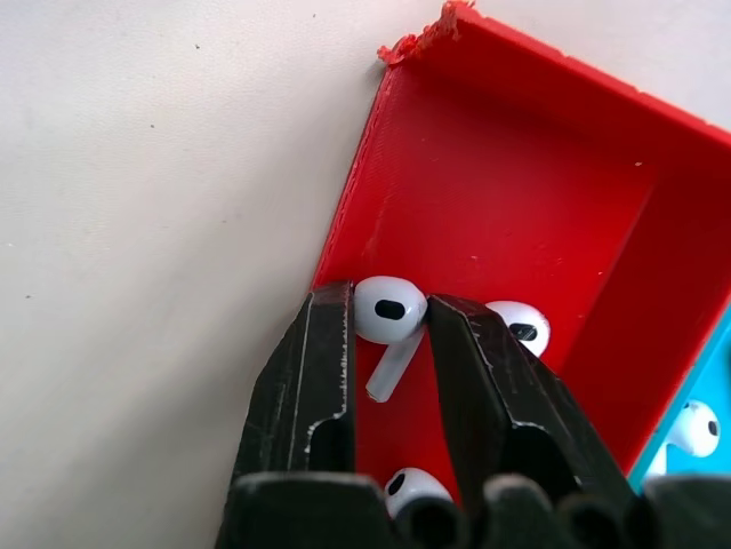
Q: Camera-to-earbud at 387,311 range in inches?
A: 3.5 in
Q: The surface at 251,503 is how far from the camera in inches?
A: 1.9 in
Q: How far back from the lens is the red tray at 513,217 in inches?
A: 4.2 in
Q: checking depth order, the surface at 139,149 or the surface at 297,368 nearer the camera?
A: The surface at 297,368
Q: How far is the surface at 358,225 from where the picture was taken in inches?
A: 4.1 in
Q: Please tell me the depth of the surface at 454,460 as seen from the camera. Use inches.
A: 3.3 in
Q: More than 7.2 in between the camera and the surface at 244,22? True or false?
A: False
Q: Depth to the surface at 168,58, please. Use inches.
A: 3.7 in
